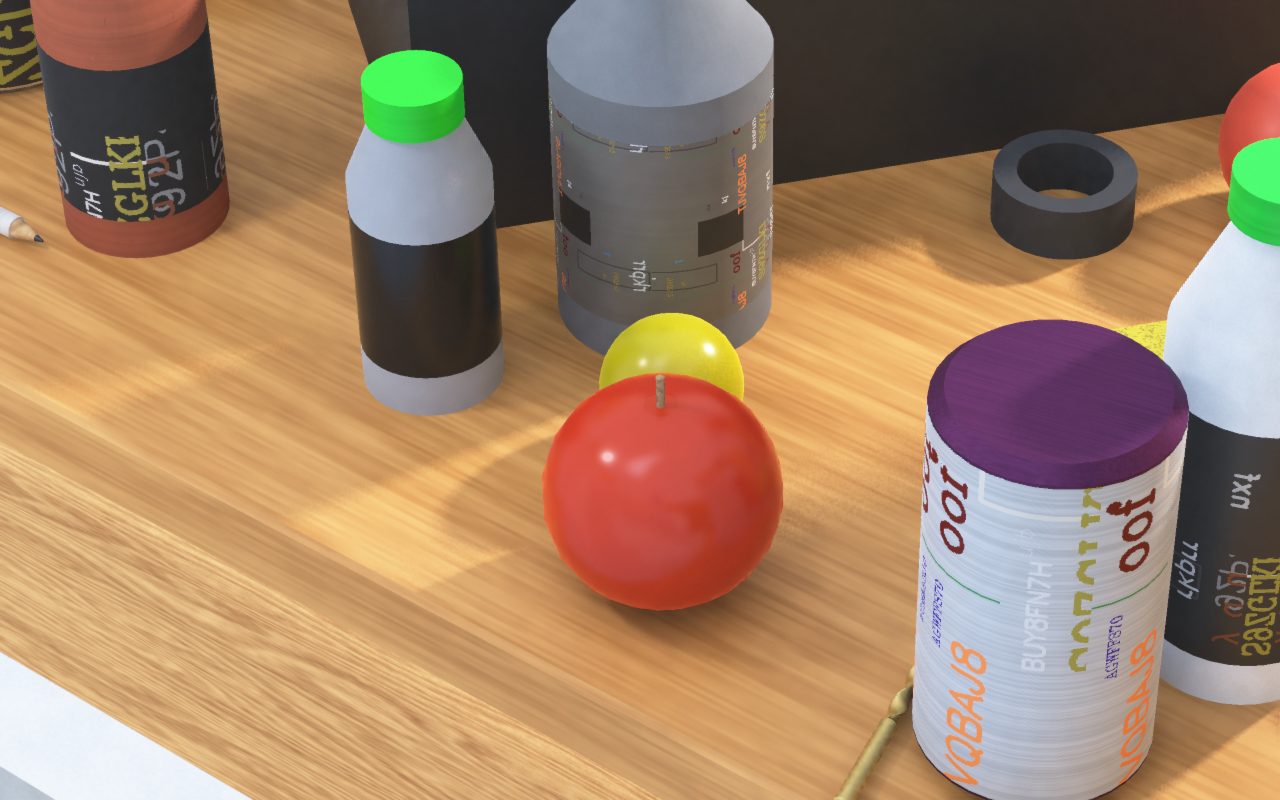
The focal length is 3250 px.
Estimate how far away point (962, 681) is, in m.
0.853
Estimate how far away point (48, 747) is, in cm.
56.5
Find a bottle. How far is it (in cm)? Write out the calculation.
Pixel: (424, 240)
Opposite edges: (408, 51), (439, 414)
Span in the image = sqrt((439 - 408)^2 + (414 - 51)^2) = 364 px
Actual span: about 11.6 cm
Depth = focal length * actual span / span in the image = 3250 * 11.6 / 364 = 103.6 cm
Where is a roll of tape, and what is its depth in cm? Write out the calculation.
Pixel: (1062, 217)
Opposite edges: (992, 190), (1135, 199)
Span in the image = sqrt((1135 - 992)^2 + (199 - 190)^2) = 143 px
Actual span: about 4.7 cm
Depth = focal length * actual span / span in the image = 3250 * 4.7 / 143 = 106.8 cm
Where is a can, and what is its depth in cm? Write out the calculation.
Pixel: (1045, 559)
Opposite edges: (919, 554), (1171, 566)
Span in the image = sqrt((1171 - 919)^2 + (566 - 554)^2) = 252 px
Actual span: about 6.5 cm
Depth = focal length * actual span / span in the image = 3250 * 6.5 / 252 = 83.8 cm
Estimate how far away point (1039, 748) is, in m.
0.856
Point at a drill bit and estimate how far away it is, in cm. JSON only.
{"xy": [876, 743], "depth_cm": 88.9}
